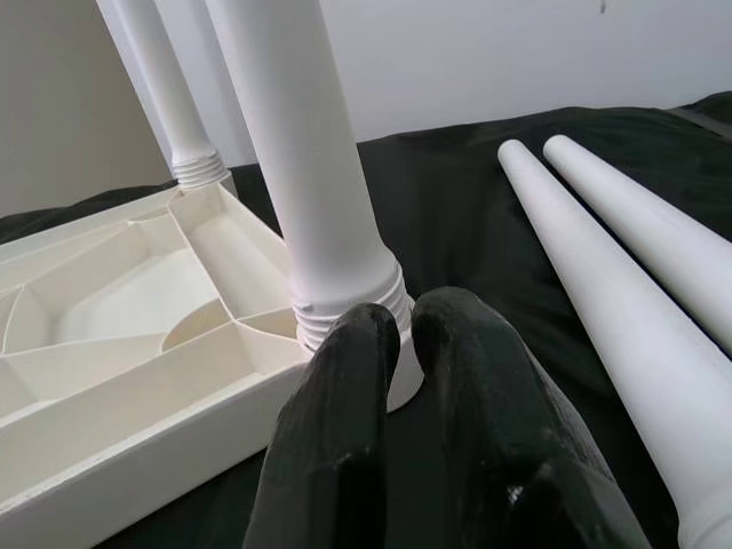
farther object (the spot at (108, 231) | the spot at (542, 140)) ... The spot at (542, 140).
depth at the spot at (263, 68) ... 13.4 cm.
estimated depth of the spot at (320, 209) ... 15.5 cm.
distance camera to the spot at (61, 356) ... 24.4 cm.
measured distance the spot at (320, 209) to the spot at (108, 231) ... 27.2 cm.
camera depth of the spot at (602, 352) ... 19.4 cm.
